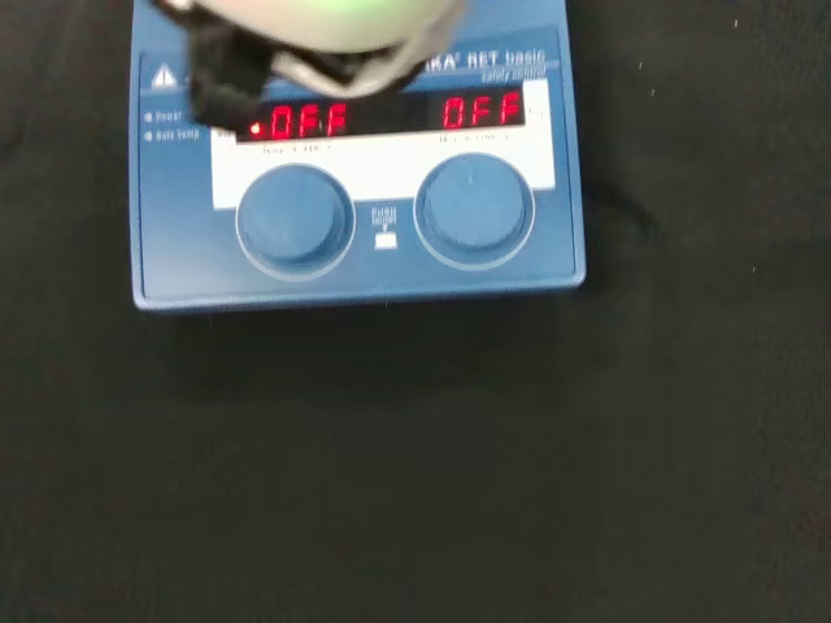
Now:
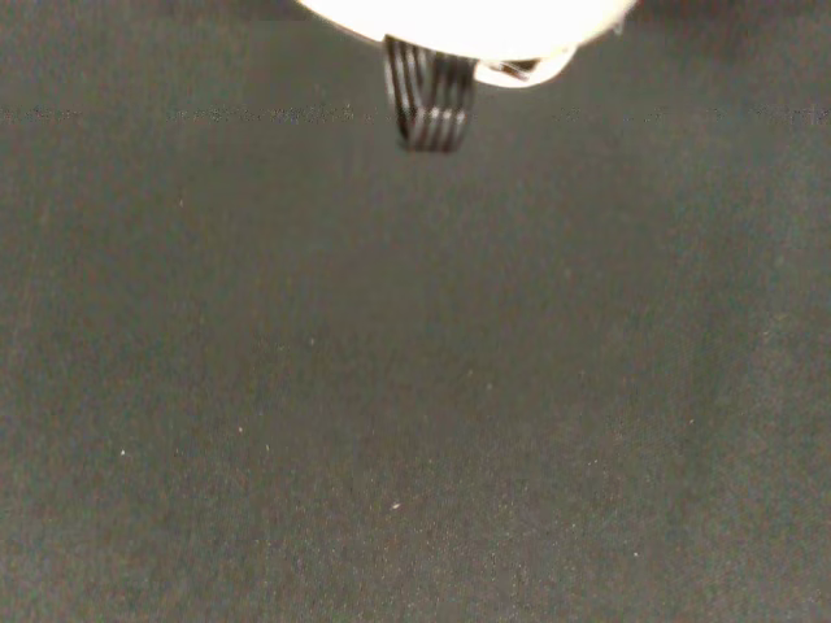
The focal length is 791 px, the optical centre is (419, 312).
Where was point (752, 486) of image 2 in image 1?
out of view
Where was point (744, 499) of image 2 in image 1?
out of view
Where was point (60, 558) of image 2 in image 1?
out of view
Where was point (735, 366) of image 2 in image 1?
out of view
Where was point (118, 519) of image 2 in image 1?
out of view
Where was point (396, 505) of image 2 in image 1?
out of view
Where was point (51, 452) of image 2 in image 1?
out of view
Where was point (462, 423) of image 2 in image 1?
out of view
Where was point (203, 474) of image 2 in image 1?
out of view
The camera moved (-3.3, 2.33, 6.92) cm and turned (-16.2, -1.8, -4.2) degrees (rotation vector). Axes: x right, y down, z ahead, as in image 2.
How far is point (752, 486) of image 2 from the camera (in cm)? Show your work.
Match in image 1: out of view, so can't triangulate
Depth by eye: about 21.1 cm
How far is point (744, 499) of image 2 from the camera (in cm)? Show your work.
Match in image 1: out of view, so can't triangulate
Depth by eye: about 21.0 cm
